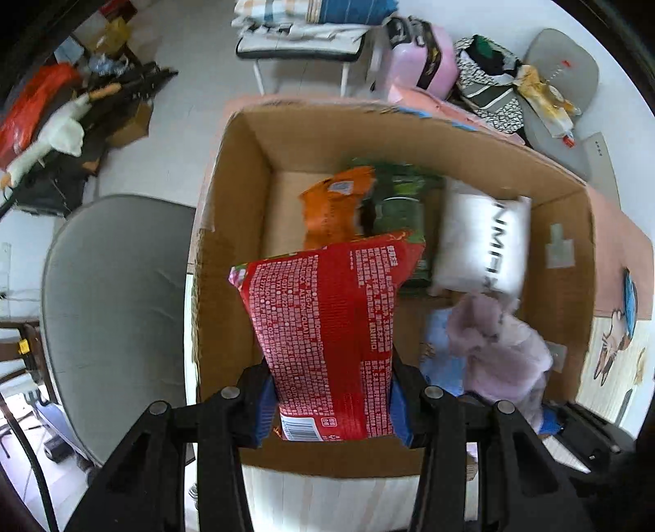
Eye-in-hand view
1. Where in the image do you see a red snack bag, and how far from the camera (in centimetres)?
(328, 336), 8.9 cm
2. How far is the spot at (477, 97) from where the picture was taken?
From the lens, the spot at (477, 97) is about 58.2 cm away.
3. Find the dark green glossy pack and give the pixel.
(399, 205)
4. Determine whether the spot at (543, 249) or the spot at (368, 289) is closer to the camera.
Of the spot at (543, 249) and the spot at (368, 289), the lower depth value goes to the spot at (368, 289).
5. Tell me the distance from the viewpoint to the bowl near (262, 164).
I can't tell, because I don't see any bowl.
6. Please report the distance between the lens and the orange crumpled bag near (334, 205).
From the lens, the orange crumpled bag near (334, 205) is about 19.4 cm away.
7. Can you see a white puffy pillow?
yes
